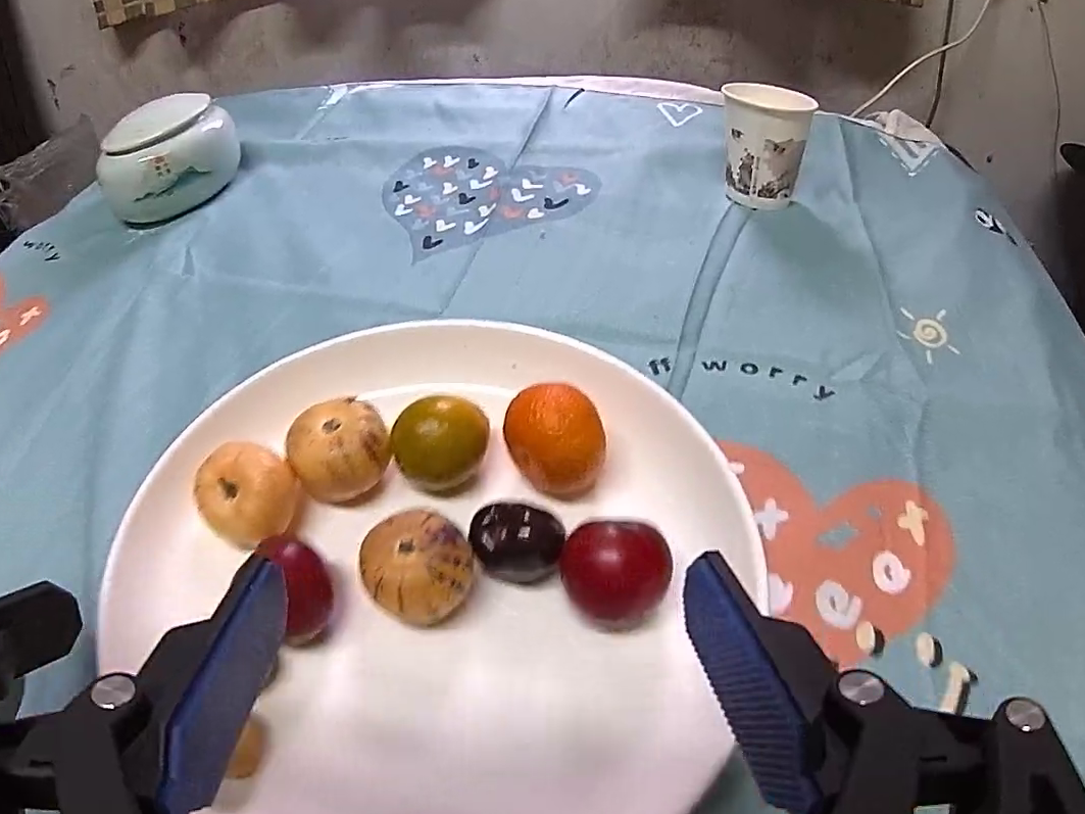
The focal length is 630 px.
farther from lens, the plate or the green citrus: the green citrus
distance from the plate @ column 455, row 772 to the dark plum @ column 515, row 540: 8.6 cm
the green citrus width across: 3.9 cm
